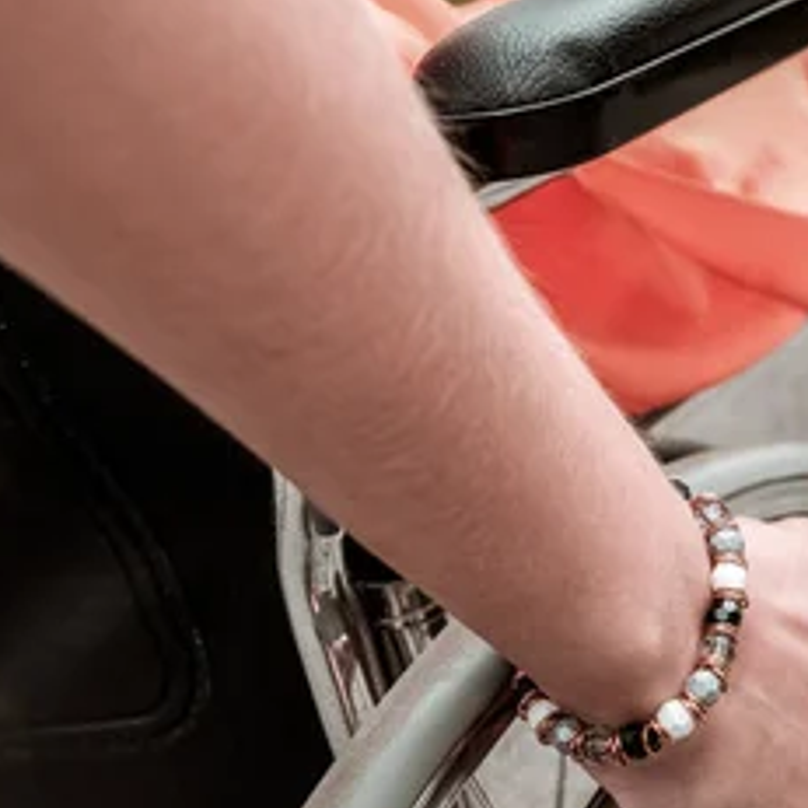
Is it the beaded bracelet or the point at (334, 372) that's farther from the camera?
the beaded bracelet
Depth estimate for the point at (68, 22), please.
37.1 cm
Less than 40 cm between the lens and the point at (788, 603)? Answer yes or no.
no
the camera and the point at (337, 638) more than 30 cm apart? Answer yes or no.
yes
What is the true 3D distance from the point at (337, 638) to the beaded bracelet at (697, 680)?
9.7 cm
